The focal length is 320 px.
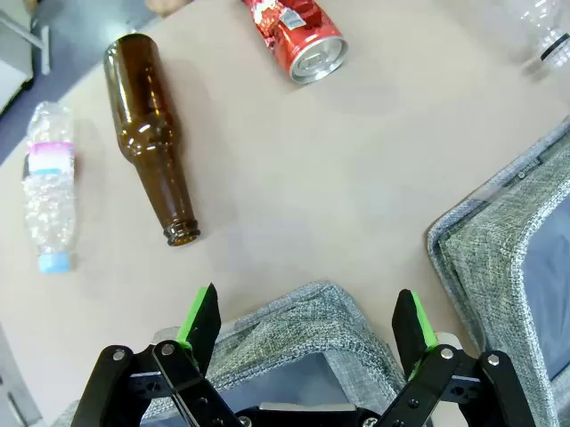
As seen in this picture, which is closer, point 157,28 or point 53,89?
point 157,28

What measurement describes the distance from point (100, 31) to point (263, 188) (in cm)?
166.7

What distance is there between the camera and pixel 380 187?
25.4 cm

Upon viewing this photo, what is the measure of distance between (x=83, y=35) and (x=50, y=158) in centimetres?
162.1

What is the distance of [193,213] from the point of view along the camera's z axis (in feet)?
0.88

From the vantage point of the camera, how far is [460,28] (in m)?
0.26

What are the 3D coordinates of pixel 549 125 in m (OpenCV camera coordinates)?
(0.267, -0.108, 0.243)

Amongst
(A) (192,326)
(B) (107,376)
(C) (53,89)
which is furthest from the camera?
(C) (53,89)

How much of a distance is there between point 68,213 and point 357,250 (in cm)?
28.2

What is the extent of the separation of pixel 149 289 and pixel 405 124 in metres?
0.27

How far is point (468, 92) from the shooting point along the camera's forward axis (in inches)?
9.99

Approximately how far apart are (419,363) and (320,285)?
153 millimetres

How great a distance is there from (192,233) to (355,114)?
172 mm

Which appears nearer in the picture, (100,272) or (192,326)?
(192,326)

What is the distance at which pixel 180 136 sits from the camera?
0.910 ft

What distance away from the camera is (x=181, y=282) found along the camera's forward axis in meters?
0.26

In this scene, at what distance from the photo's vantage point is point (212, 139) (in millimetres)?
275

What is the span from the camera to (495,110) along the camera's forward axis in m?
0.25

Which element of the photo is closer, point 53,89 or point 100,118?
point 100,118

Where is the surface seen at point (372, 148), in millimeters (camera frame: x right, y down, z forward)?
(68, -69, 258)

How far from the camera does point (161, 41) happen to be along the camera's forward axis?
0.29 metres

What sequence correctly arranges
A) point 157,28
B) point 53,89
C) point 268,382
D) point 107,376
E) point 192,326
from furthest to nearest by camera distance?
1. point 53,89
2. point 157,28
3. point 268,382
4. point 192,326
5. point 107,376

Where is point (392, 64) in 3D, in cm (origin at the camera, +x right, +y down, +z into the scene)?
(9.5, -15.5, 26.5)
